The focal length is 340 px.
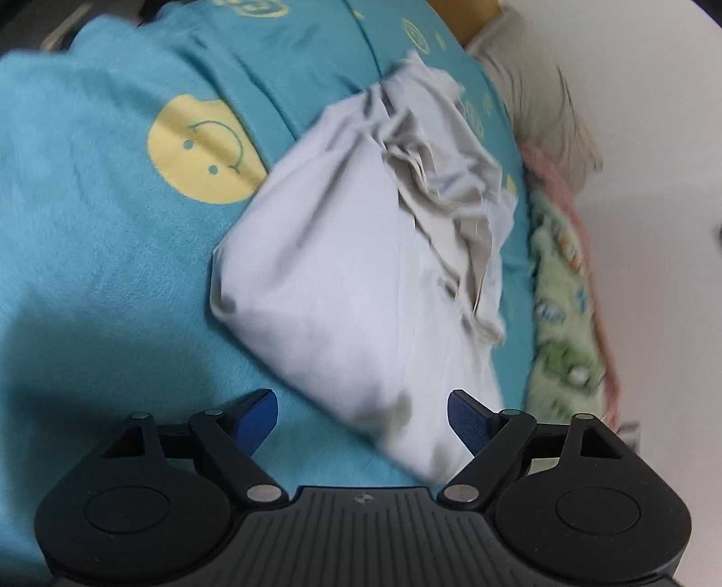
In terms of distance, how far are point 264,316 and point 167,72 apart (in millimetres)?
150

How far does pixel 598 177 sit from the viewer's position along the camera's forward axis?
3.501 ft

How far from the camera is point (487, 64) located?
695mm

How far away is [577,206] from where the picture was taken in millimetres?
1235

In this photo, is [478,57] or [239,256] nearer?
[239,256]

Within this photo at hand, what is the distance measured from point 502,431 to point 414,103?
28.8cm

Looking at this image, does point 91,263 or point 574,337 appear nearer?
point 91,263

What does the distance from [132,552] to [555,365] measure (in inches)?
27.66

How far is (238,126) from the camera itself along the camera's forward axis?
0.504 feet

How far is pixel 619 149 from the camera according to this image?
92.3 centimetres

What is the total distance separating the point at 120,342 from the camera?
0.356 ft

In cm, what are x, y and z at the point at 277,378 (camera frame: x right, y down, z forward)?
(-4.3, 3.1, 16.2)

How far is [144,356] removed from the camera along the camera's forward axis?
0.380ft

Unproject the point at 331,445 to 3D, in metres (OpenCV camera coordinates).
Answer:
(-0.019, 0.073, 0.179)

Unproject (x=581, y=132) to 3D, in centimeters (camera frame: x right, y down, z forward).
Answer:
(76.3, -64.4, 87.1)

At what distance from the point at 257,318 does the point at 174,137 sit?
0.104 m

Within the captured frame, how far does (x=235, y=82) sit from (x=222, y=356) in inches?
6.13

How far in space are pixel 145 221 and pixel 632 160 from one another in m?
1.548

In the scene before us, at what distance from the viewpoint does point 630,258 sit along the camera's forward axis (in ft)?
3.117

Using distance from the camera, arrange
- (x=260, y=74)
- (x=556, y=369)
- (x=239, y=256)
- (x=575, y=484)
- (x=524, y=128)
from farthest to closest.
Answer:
(x=524, y=128) → (x=556, y=369) → (x=260, y=74) → (x=239, y=256) → (x=575, y=484)

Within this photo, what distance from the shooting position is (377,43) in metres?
0.314

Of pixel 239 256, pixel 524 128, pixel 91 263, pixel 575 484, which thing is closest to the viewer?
pixel 575 484

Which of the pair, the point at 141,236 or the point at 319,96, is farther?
the point at 319,96
